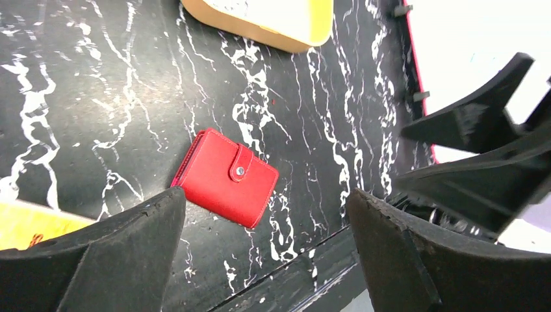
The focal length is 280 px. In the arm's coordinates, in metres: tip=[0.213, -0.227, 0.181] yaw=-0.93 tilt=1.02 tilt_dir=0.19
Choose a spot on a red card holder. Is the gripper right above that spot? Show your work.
Red card holder: at (226, 180)
Going straight down, the gripper lands at: (173, 176)
Offset right in the picture ≈ 0.049 m
Offset up in the picture ≈ -0.006 m
Picture right, in the arm's axes = (cos(yaw), sin(yaw)) = (cos(-0.93), sin(-0.93)) = (0.598, -0.802)
Picture up, in the arm's axes = (-sin(yaw), cos(yaw)) = (0.802, 0.598)
Move = offset right × picture right + offset up × picture up = 0.049 × (0.598, -0.802) + (-0.006) × (0.802, 0.598) = (0.024, -0.043) m
New position = tip + move = (0.213, -0.227) + (0.024, -0.043) = (0.237, -0.270) m
Distance to move = √(0.024² + (-0.043)²) = 0.049 m
Lined up (within 0.02 m)? 0.049 ≥ 0.02, so no
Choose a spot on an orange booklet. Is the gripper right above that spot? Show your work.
Orange booklet: at (33, 223)
Going straight down, the gripper lands at: (173, 176)
Offset right in the picture ≈ -0.110 m
Offset up in the picture ≈ -0.032 m
Picture right, in the arm's axes = (cos(yaw), sin(yaw)) = (cos(-0.93), sin(-0.93)) = (0.598, -0.802)
Picture up, in the arm's axes = (-sin(yaw), cos(yaw)) = (0.802, 0.598)
Move = offset right × picture right + offset up × picture up = -0.110 × (0.598, -0.802) + (-0.032) × (0.802, 0.598) = (-0.091, 0.069) m
New position = tip + move = (0.213, -0.227) + (-0.091, 0.069) = (0.122, -0.158) m
Distance to move = √((-0.091)² + 0.069²) = 0.114 m
Lined up (within 0.02 m)? 0.114 ≥ 0.02, so no
